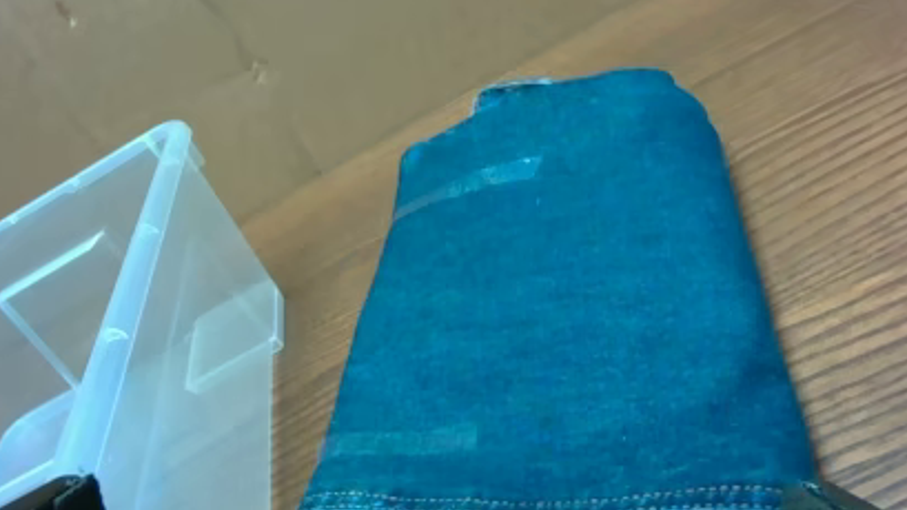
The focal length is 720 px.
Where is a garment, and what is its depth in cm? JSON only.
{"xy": [566, 446], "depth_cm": 24.6}
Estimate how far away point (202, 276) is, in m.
0.392
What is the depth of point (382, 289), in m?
0.355
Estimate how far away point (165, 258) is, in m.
0.335
